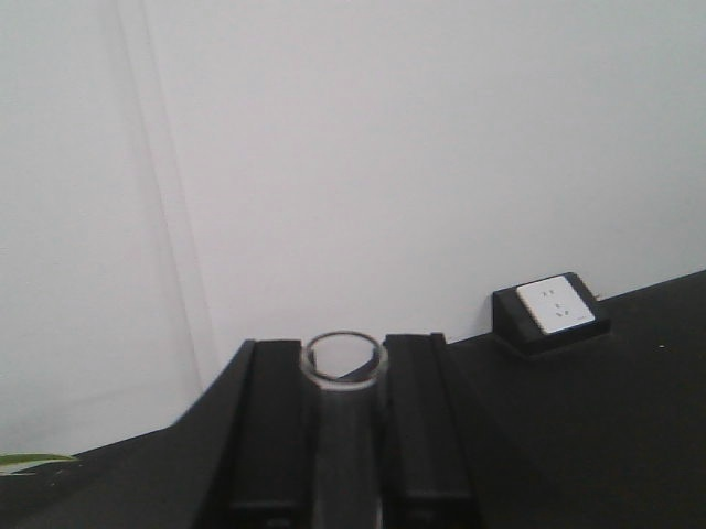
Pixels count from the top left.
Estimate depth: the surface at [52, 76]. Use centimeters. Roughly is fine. The surface at [52, 76] lies at roughly 57 cm from the camera.
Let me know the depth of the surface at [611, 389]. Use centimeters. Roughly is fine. The surface at [611, 389] has a depth from the camera of 68 cm.
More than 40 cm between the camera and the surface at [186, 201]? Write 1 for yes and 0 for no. 1
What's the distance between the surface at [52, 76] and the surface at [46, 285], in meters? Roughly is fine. The vector from the surface at [52, 76] to the surface at [46, 285] has a length of 0.23 m.
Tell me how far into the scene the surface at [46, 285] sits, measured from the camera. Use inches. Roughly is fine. The range from the camera to the surface at [46, 285] is 24 in.
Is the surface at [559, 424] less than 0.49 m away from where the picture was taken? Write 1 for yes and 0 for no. 0
